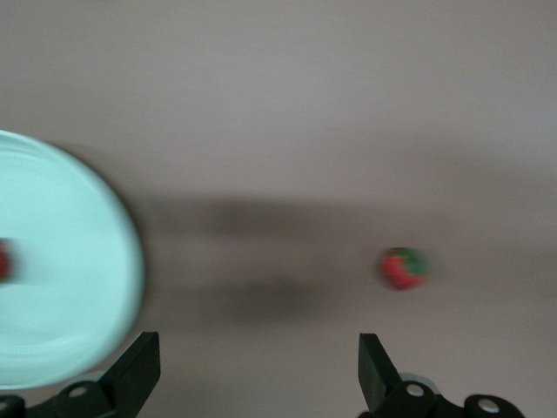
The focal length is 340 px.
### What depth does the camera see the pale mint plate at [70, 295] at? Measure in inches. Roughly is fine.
11

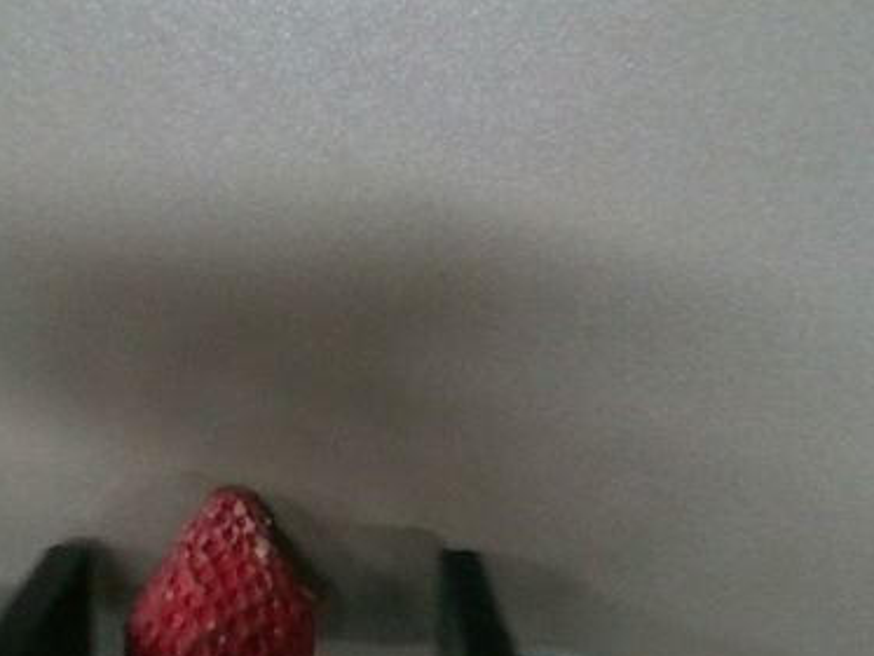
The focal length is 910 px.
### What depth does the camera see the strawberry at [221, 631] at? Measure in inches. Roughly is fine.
5

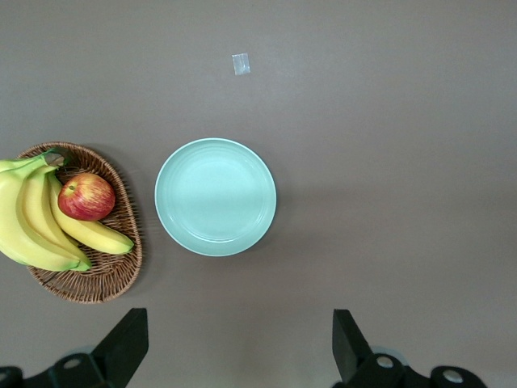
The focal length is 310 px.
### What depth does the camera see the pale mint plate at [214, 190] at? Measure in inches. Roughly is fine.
21

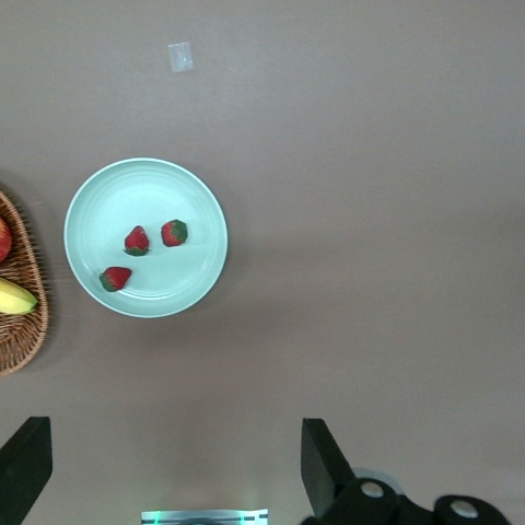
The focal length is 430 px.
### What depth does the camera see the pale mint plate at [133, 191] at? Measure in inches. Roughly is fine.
21

